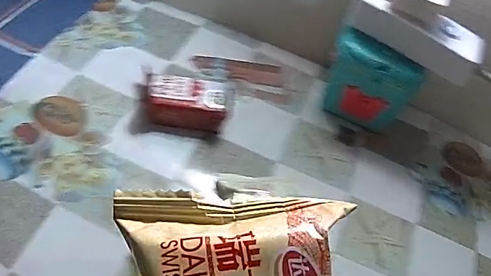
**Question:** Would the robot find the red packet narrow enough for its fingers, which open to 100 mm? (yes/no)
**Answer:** Yes.

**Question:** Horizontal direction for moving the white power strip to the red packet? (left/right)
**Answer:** left

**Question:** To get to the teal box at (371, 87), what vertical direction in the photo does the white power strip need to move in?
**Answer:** down

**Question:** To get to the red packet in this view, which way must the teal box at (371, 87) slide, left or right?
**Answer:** left

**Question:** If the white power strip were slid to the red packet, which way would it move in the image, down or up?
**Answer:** down

